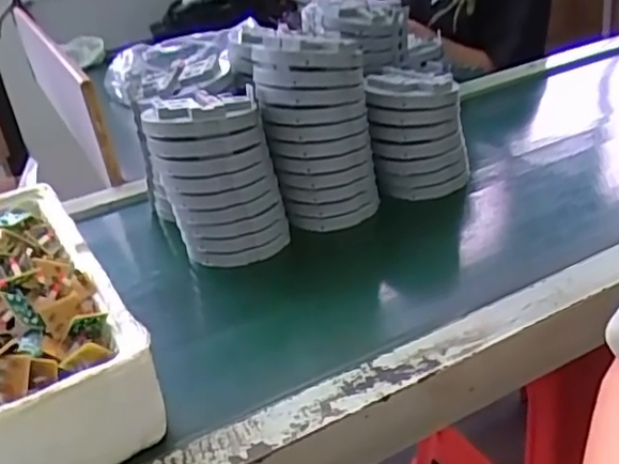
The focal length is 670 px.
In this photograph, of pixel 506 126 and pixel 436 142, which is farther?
pixel 506 126

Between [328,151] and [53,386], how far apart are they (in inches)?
13.39

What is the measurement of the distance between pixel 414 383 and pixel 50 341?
0.810ft

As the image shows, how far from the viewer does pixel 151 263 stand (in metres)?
0.670

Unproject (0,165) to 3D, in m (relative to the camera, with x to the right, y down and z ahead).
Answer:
(-1.029, -0.223, 2.251)

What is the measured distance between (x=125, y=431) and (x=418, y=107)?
1.374 feet

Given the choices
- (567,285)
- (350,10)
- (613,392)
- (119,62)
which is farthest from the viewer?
(119,62)

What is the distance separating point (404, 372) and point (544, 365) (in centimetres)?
13.3

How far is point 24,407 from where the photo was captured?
0.381 metres

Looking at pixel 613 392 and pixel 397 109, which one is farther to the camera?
pixel 397 109

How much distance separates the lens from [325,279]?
0.691m

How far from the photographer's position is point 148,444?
441 mm

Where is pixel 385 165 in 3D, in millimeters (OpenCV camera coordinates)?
(82, -72, 718)

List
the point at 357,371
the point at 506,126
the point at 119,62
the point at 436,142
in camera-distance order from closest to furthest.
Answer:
the point at 357,371 → the point at 436,142 → the point at 506,126 → the point at 119,62

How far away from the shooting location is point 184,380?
510 millimetres

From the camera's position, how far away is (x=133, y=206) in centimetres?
79.1

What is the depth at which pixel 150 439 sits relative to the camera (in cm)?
44.1

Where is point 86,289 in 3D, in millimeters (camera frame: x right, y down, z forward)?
(-161, 41, 487)

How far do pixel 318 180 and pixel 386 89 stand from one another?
0.127 meters

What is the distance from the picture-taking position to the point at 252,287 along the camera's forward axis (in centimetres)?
64.1

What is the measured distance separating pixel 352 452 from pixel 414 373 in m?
0.070

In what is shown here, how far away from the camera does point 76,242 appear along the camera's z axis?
547 mm
